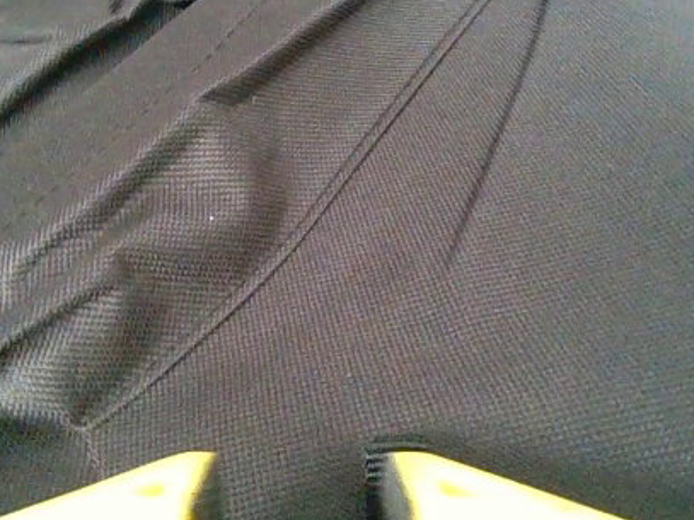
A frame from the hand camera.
camera to point 447,224 distance pls
A rough figure will do.
about 14cm

Straight-line distance, point 297,171 to point 447,224? A rough figure will do.
about 4cm

I'd like to know which is nearer the camera: point 594,75 or point 244,317.
point 244,317

Depth reading at point 297,171? A rough figure will do.
about 15cm

